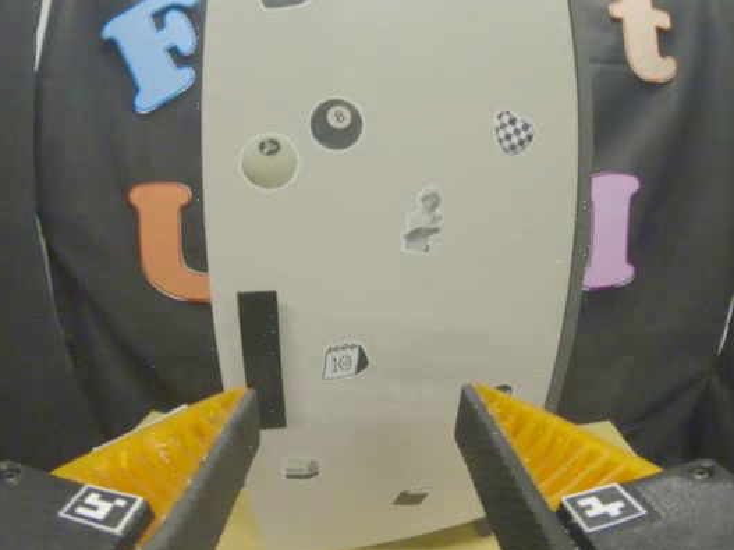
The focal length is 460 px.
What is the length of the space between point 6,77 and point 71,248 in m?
0.497

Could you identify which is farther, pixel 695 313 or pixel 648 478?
pixel 695 313

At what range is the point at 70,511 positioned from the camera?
6.5cm

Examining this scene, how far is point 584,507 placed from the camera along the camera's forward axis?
7.7 centimetres

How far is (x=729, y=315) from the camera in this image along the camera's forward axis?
3.282 ft

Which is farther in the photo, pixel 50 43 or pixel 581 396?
pixel 581 396

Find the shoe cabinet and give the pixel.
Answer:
[403,268]

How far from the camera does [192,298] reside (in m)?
0.936

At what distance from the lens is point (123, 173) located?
0.875 m

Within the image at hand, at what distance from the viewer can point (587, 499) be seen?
0.259 ft

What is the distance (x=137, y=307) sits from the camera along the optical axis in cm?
94.4

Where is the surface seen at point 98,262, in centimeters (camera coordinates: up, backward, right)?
(1.9, -91.4, -61.0)

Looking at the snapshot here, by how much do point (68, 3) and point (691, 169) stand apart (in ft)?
5.395

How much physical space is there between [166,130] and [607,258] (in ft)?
3.446

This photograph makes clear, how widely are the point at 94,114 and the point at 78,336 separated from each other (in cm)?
61.8

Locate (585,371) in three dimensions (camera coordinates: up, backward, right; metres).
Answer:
(-0.297, -1.070, 0.564)

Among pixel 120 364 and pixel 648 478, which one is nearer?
pixel 648 478

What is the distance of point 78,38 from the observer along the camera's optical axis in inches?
30.98
